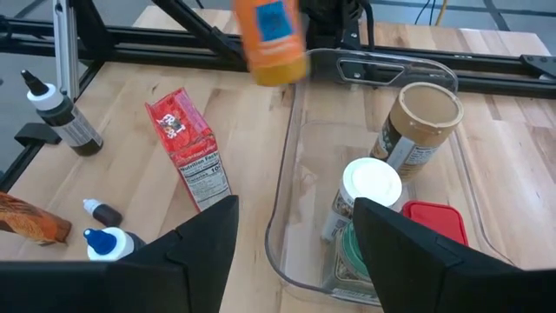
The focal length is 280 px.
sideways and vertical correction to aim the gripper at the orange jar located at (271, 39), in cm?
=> left 1.4 centimeters, up 6.4 centimeters
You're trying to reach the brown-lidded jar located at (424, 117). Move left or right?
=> right
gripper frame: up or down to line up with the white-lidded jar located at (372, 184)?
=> down
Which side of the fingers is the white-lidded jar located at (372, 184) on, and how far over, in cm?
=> right 6.2 centimeters
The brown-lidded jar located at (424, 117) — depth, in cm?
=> 25.9 centimeters
